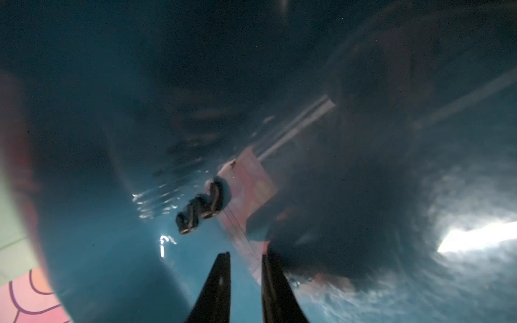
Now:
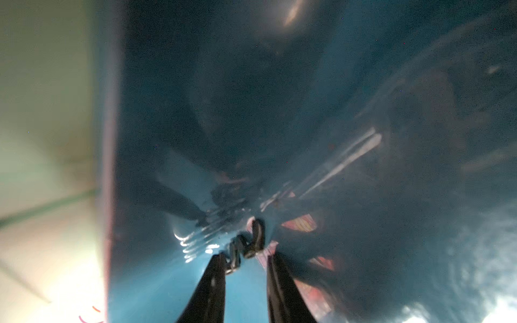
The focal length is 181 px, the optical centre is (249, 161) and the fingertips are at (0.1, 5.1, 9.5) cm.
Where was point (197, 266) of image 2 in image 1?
[154, 227]
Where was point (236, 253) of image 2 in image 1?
[193, 214]
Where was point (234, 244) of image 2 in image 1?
[192, 205]
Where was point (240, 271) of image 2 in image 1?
[197, 230]
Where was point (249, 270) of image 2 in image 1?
[207, 230]
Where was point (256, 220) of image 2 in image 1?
[214, 183]
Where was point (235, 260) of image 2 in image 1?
[192, 220]
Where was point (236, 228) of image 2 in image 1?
[194, 190]
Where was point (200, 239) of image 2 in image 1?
[156, 198]
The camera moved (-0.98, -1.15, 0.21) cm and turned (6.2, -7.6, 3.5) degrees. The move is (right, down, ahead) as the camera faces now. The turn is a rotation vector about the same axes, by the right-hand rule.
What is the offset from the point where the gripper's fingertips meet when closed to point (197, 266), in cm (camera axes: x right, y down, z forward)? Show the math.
Same point in image 1: (154, 227)
Lens distortion: small, but non-square pixels can throw off triangulation
Estimated depth ≈ 13.4 cm
Right of the camera ≈ -3.9 cm
Down from the camera ≈ 7.2 cm
From the fingertips = (right, down, depth) - fingertips = (-3.9, 7.2, 13.4) - (0.1, 5.1, 9.5) = (-4.0, 2.1, 3.9) cm
Is that point where the fingertips would close? no
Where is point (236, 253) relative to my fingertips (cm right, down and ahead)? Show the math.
Same point in image 1: (193, 214)
Lens distortion: small, but non-square pixels can throw off triangulation
Estimated depth ≈ 11.1 cm
Right of the camera ≈ -0.8 cm
Down from the camera ≈ 5.3 cm
From the fingertips = (right, down, depth) - fingertips = (-0.8, 5.3, 11.1) - (0.1, 5.1, 9.5) = (-0.9, 0.2, 1.6) cm
Is that point where the fingertips would close? maybe
